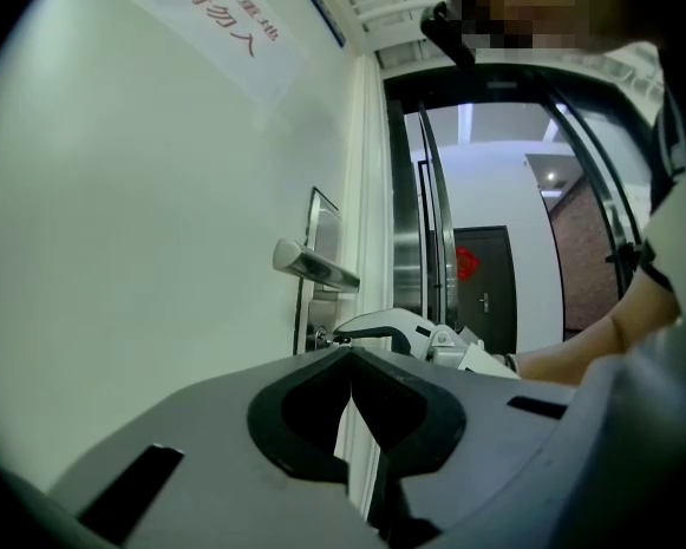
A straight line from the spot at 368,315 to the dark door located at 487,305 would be 4.53 m long.
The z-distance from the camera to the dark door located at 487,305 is 3.34 m.
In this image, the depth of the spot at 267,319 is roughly 0.17 m.
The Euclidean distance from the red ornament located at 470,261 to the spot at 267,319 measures 4.58 m.
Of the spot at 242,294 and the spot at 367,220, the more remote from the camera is the spot at 367,220.
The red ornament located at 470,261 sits 3.59 m from the camera.
